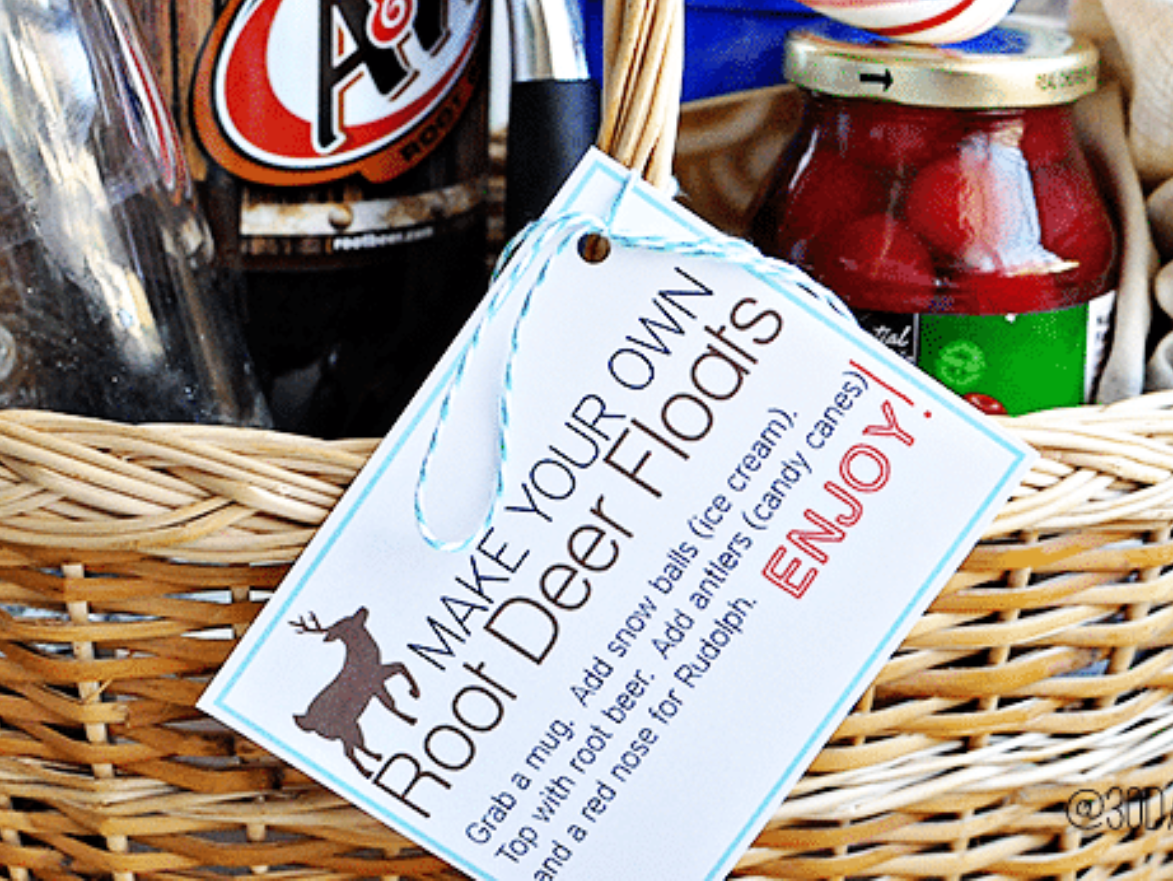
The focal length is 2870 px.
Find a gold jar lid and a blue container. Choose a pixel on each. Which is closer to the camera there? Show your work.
Gold jar lid: pixel (950, 67), depth ≈ 58.6 cm
Blue container: pixel (749, 3), depth ≈ 65.8 cm
Compare the depths: 58.6 < 65.8
Answer: gold jar lid
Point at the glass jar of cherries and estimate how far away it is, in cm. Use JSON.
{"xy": [955, 207], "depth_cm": 59.2}
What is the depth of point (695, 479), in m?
0.550
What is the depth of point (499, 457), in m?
0.545
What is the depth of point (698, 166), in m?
0.668
